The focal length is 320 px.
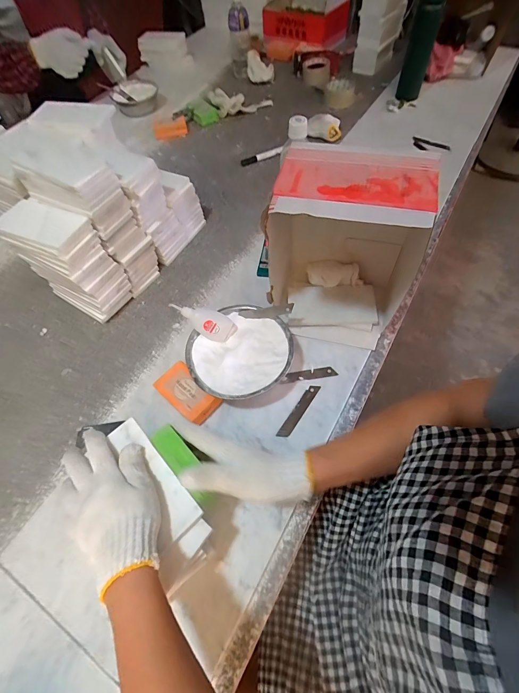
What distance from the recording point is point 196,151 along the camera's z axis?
93.9cm

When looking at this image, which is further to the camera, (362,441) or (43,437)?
(43,437)

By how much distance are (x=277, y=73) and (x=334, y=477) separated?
1345 millimetres

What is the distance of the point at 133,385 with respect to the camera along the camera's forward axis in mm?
548

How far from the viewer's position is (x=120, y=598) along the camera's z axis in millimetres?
268

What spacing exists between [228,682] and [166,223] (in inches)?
27.42

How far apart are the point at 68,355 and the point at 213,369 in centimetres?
29.8

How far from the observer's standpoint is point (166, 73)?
123.4 centimetres

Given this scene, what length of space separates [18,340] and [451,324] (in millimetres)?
1560

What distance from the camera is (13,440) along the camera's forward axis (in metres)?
0.517

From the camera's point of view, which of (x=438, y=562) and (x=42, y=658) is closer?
(x=438, y=562)

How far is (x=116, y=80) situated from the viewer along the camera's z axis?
43.34 inches

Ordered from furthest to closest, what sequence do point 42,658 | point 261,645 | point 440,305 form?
point 440,305 > point 261,645 > point 42,658

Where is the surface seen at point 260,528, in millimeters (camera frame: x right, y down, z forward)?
(1, 235, 415)

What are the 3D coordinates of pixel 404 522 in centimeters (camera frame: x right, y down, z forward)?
(10.9, 13.3, 24.2)

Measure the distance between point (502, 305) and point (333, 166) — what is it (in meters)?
1.574

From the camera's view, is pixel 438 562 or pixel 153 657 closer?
pixel 438 562

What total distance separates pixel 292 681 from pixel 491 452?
0.429 m

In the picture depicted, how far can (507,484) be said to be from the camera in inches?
8.07

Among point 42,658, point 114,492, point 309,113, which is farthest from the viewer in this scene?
point 309,113

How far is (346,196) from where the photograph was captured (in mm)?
359

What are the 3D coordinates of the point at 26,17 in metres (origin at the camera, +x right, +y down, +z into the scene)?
(-0.688, -0.972, 0.953)

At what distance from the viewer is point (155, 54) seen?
1201 millimetres
